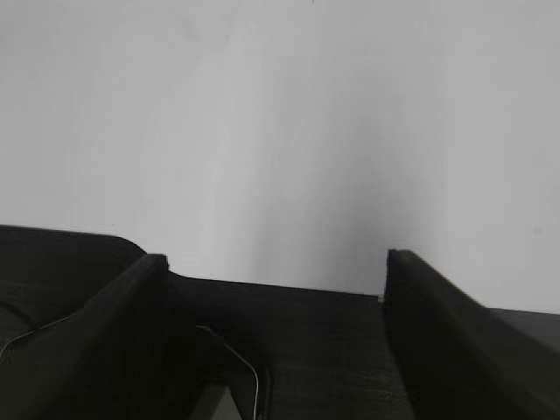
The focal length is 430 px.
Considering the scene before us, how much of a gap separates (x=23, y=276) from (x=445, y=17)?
0.388m

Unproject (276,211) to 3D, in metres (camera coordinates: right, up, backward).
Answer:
(-0.004, -0.013, -0.315)

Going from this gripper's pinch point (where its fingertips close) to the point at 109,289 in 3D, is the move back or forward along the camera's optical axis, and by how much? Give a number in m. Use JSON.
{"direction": "back", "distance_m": 0.024}

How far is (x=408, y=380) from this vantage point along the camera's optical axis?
10.5cm

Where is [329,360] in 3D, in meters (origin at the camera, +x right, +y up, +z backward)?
(0.038, -0.133, -0.345)

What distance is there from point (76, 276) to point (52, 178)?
77 millimetres

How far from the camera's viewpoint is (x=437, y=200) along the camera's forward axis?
31.4 cm

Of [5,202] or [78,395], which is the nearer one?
[78,395]

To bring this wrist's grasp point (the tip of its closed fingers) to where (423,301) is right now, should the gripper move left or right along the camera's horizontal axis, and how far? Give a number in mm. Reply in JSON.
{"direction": "right", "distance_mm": 32}

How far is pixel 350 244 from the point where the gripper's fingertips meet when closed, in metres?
0.194

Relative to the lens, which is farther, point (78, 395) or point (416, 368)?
point (416, 368)

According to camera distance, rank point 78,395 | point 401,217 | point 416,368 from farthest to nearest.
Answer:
point 401,217, point 416,368, point 78,395

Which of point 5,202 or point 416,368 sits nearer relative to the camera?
point 416,368

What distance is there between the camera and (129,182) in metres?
0.321

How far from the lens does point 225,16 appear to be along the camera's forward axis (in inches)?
13.69

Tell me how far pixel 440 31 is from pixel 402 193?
13.5 centimetres

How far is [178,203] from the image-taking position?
317 mm

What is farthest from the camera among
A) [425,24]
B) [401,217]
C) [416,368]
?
[425,24]

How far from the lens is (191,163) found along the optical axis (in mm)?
324

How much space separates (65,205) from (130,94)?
0.097 metres

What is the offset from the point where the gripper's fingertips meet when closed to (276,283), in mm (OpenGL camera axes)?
(-2, -38, -184)

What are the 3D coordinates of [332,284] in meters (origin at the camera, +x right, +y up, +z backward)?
(0.036, -0.064, -0.303)

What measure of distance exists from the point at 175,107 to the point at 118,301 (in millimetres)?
263

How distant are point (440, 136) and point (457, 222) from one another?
0.216 ft

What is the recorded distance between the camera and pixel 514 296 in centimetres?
29.9

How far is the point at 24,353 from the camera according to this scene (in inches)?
2.92

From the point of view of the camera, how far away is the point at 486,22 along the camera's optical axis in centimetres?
34.2
